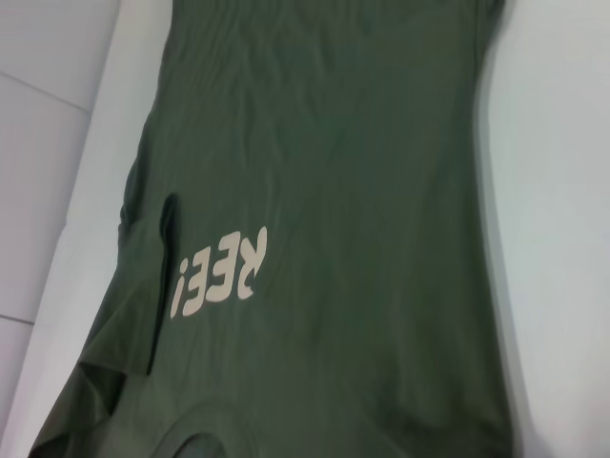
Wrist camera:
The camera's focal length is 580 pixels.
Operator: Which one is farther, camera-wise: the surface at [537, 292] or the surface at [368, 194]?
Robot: the surface at [368, 194]
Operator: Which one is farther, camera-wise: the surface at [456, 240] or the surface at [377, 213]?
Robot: the surface at [377, 213]
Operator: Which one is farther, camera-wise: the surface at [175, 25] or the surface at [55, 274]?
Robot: the surface at [55, 274]
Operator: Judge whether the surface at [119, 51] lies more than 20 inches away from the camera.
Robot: yes
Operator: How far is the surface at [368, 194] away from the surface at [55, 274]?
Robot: ~28.0 inches
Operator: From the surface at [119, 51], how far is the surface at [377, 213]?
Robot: ~33.1 inches
